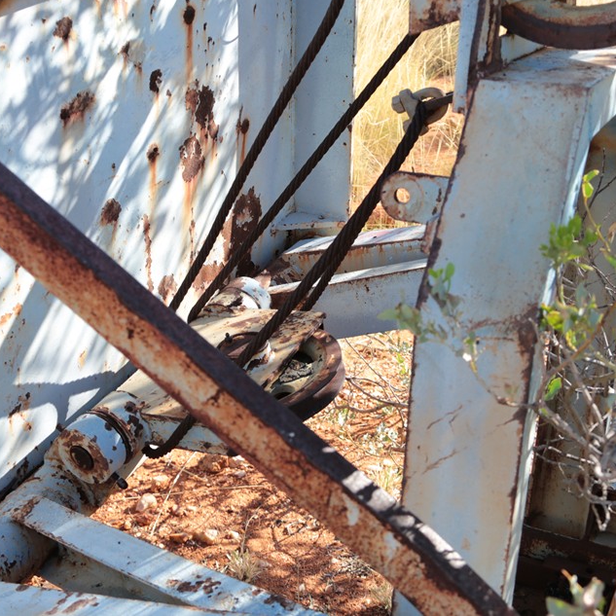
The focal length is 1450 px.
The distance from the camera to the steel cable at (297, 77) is 324 centimetres.
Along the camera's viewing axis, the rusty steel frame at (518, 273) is 234 centimetres out.
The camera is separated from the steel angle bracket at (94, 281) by 203 centimetres.
